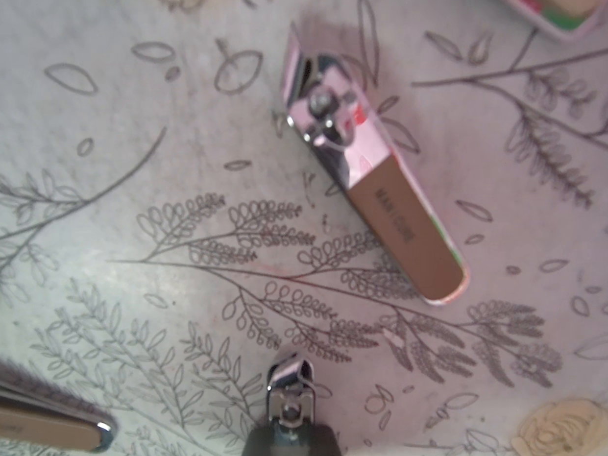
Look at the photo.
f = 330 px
Question: Give me the longest visible dimension of the small clipper near (331, 116).
(A) 2.0 cm (B) 5.8 cm (C) 3.4 cm
Answer: (B)

